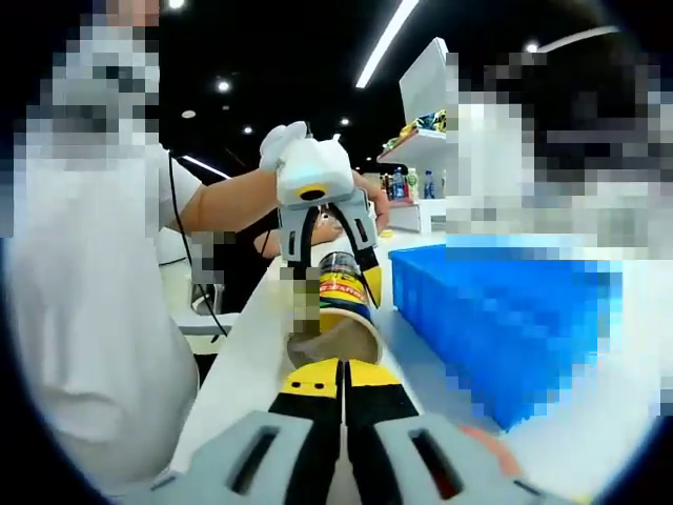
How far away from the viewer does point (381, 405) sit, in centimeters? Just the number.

6.5

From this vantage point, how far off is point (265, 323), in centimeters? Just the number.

25.8

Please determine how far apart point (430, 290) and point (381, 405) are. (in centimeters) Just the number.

12.1

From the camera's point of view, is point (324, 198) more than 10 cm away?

yes

